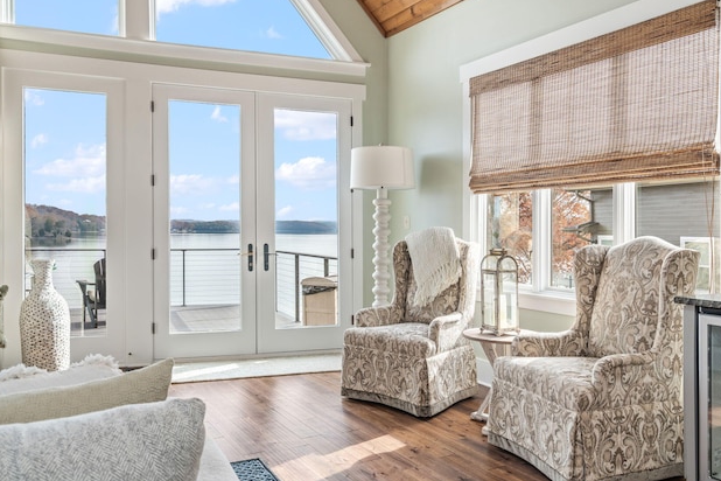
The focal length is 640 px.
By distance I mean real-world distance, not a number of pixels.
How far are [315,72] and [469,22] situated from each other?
1.48 metres

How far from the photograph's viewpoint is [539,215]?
4.21m

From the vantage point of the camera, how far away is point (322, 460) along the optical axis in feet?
9.96

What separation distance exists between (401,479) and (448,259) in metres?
1.70

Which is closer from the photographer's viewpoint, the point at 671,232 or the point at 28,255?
the point at 671,232

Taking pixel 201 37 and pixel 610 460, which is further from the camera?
pixel 201 37

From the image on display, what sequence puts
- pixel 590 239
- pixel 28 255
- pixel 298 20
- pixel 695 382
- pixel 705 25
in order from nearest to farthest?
pixel 695 382 → pixel 705 25 → pixel 590 239 → pixel 28 255 → pixel 298 20

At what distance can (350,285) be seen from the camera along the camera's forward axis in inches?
225

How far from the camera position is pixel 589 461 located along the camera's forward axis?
8.55 feet

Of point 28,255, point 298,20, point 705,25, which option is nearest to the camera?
point 705,25

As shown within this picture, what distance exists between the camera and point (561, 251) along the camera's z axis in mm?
4080

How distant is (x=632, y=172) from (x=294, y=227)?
2944mm

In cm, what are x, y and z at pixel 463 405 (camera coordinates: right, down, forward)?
(65, 103, 399)

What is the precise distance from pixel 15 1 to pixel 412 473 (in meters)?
4.41

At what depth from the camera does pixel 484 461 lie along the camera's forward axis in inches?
118

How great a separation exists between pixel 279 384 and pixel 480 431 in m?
1.62

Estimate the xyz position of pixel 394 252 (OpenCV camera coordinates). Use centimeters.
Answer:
(24, 9, 453)

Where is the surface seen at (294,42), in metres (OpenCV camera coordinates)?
(-0.57, -1.72, 5.57)

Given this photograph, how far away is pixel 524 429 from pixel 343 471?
857 millimetres

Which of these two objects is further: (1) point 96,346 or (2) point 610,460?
(1) point 96,346

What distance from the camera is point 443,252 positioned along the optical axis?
4198 mm

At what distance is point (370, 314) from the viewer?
4299 millimetres

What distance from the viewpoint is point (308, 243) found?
18.3 feet
